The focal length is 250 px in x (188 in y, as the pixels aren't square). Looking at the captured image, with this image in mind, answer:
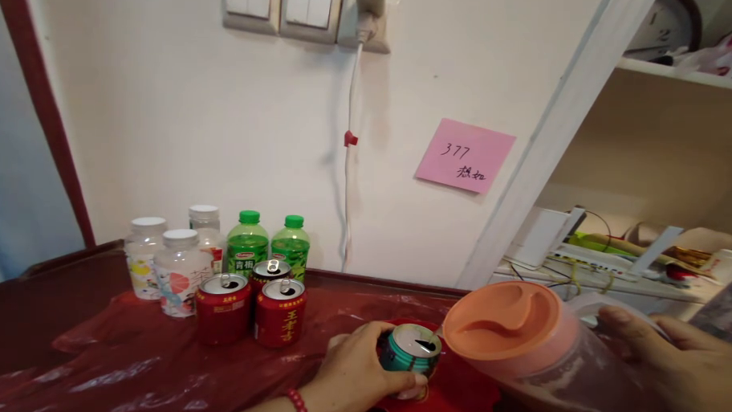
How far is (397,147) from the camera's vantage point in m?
0.48

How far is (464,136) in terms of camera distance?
46.5cm

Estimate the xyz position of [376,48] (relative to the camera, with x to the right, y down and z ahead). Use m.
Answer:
(0.015, -0.314, 0.421)

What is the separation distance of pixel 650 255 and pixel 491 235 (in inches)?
16.84

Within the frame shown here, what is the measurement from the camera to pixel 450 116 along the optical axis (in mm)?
457

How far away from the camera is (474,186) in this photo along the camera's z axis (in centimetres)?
48.7

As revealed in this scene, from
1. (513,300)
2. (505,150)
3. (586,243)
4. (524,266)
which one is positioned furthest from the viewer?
(586,243)

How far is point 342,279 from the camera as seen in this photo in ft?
1.79

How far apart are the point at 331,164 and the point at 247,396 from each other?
0.46 metres

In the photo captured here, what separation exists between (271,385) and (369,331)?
0.480 ft

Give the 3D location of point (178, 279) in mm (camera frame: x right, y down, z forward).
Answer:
(-268, 139, 350)

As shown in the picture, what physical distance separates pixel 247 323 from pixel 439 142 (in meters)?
0.49

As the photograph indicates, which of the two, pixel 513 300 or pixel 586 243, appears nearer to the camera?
pixel 513 300

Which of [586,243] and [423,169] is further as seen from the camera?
[586,243]

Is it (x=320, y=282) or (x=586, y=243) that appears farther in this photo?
(x=586, y=243)

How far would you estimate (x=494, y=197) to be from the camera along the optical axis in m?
0.49

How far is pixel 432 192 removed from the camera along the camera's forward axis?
49.8cm

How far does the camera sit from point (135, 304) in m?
0.39

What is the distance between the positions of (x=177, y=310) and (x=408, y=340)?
13.72 inches

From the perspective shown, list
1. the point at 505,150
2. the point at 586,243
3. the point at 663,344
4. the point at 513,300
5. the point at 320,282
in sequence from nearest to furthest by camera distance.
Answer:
the point at 663,344 → the point at 513,300 → the point at 505,150 → the point at 320,282 → the point at 586,243

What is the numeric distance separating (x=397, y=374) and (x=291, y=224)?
0.31 metres

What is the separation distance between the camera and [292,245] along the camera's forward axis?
47.5 cm

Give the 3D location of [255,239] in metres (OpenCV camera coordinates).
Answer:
(-0.204, 0.082, 0.463)
